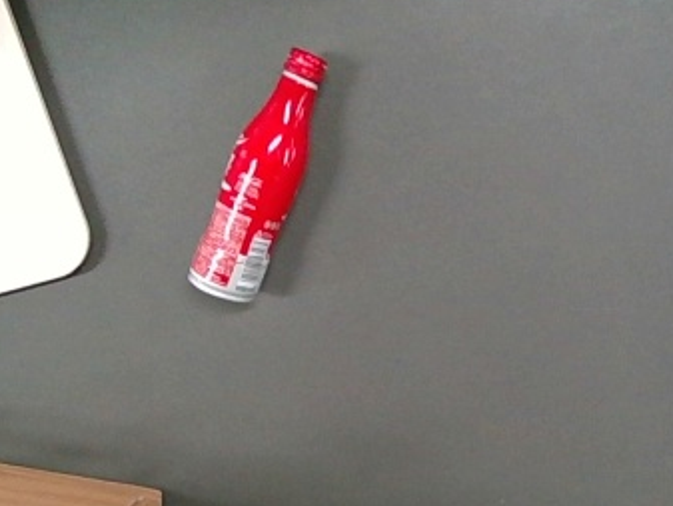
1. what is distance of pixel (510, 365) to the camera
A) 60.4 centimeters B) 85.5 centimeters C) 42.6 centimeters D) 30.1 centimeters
A) 60.4 centimeters
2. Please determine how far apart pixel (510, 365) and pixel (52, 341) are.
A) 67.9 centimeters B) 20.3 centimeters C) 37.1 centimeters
C) 37.1 centimeters
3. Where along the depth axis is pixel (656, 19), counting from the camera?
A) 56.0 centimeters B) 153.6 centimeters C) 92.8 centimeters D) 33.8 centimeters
A) 56.0 centimeters
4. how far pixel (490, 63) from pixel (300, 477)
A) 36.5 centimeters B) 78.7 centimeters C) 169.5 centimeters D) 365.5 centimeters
A) 36.5 centimeters
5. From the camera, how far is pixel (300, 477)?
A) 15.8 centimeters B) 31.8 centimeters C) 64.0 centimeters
C) 64.0 centimeters
